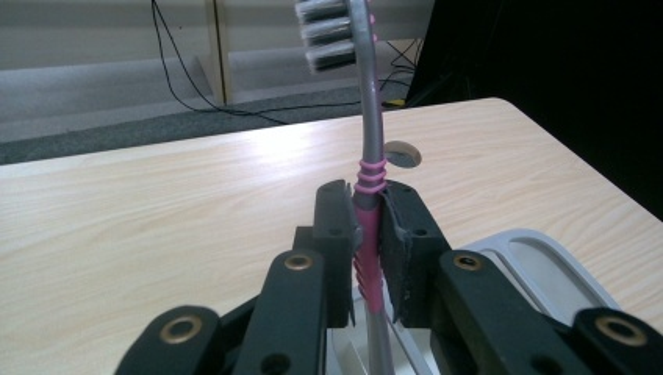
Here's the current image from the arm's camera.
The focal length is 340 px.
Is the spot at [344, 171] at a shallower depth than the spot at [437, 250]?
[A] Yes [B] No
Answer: B
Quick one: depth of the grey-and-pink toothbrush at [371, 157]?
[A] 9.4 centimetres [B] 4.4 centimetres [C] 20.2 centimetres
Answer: A
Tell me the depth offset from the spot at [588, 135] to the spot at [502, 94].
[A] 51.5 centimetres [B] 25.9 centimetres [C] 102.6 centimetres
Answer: B
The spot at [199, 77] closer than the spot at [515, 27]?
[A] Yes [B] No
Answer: B
